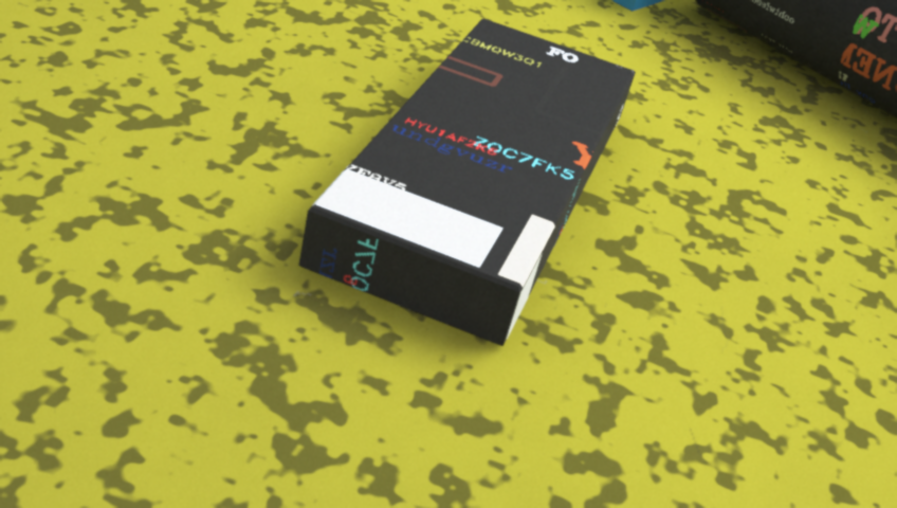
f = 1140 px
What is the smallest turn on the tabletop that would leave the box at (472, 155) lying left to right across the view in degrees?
70

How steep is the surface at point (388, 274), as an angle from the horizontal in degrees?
90

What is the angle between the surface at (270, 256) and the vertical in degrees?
90

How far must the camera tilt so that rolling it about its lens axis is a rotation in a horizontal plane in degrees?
55

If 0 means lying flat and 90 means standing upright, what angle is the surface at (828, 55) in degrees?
64

